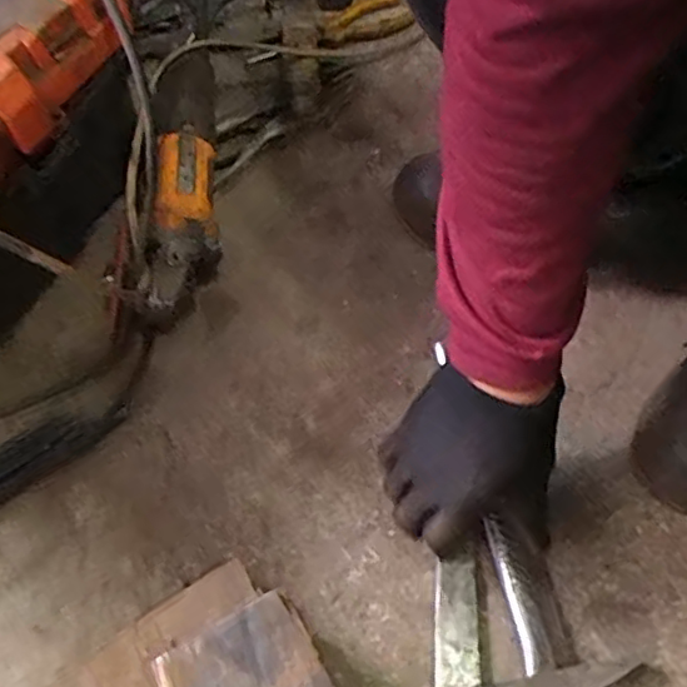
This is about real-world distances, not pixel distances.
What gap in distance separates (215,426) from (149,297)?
0.118m

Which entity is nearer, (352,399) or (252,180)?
(352,399)

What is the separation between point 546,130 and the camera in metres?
0.328

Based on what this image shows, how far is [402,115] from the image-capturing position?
0.748 meters

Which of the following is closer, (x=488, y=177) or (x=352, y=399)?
(x=488, y=177)

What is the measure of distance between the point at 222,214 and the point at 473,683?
1.458ft

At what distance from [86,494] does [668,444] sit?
0.442 meters

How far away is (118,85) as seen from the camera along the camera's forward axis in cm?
56.0

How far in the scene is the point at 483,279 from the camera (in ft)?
1.368

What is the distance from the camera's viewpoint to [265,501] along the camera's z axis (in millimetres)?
570

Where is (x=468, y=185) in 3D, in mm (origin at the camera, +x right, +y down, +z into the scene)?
(68, -85, 391)

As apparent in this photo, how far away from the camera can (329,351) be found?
62.9 cm

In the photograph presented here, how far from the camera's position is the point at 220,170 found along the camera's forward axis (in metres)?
0.695

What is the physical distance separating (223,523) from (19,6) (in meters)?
0.405

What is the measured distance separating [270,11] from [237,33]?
5.1cm

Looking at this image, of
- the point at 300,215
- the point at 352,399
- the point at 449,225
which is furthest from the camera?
the point at 300,215

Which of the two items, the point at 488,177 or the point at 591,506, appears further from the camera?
the point at 591,506

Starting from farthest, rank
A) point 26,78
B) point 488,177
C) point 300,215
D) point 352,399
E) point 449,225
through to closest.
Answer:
point 300,215 > point 352,399 > point 26,78 > point 449,225 > point 488,177

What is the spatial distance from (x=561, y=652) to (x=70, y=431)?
0.405 meters

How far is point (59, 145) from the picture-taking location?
0.527 m

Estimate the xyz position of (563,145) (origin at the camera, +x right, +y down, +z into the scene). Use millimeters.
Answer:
(101, -91, 332)

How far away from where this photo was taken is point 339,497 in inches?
22.71

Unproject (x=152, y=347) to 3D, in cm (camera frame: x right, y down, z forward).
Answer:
(-16.5, 0.3, 62.5)
